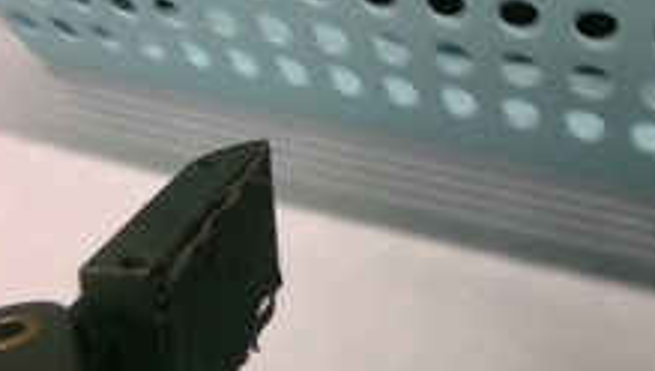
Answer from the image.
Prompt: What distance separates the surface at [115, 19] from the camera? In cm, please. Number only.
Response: 18.4

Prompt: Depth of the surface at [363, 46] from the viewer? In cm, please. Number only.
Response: 14.9

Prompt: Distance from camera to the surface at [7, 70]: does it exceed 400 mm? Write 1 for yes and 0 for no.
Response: 0

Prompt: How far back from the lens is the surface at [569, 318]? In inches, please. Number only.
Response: 5.5

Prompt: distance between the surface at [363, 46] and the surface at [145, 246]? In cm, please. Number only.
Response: 8.9

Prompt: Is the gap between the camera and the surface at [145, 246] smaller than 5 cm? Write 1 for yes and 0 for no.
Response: 0

